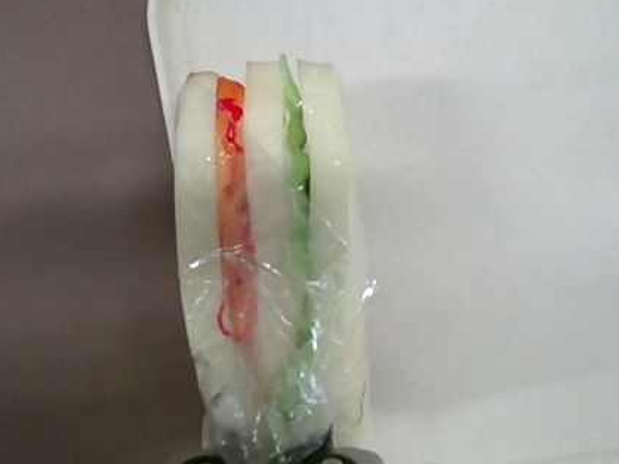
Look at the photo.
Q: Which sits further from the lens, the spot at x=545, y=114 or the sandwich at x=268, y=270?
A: spot at x=545, y=114
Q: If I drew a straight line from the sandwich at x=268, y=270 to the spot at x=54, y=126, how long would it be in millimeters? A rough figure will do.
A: 157
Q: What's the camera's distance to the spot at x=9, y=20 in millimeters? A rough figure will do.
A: 235
